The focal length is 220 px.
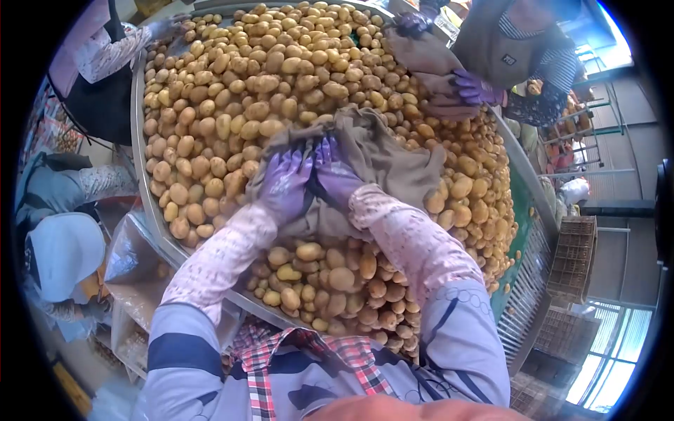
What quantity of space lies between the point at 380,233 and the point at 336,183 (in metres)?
0.128

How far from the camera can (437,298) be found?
229 millimetres

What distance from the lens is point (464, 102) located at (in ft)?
1.552

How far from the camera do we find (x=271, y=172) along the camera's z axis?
14.97 inches

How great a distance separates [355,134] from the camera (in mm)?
413

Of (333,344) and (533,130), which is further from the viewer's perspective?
(533,130)

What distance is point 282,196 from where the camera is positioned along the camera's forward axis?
1.219 feet

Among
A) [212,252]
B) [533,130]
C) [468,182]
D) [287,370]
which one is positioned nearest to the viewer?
[287,370]

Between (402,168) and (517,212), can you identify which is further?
(517,212)

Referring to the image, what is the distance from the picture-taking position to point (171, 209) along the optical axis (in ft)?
1.152

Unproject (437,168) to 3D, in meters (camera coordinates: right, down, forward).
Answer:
(0.189, -0.093, 0.401)

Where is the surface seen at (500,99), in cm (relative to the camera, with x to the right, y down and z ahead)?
(46.1, -34.0, 44.1)

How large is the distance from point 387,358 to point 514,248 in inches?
36.66

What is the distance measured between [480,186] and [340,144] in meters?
0.329

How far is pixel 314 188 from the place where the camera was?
419 millimetres

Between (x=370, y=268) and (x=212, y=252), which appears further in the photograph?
(x=370, y=268)

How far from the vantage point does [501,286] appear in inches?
28.60

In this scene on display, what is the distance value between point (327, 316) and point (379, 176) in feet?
1.049

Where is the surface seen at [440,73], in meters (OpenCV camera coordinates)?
(0.278, -0.407, 0.478)

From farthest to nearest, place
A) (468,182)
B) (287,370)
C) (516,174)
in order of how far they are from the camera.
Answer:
1. (516,174)
2. (468,182)
3. (287,370)

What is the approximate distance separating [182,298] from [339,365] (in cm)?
21.1

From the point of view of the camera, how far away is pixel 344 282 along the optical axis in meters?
0.401

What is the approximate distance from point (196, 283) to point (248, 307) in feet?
0.610
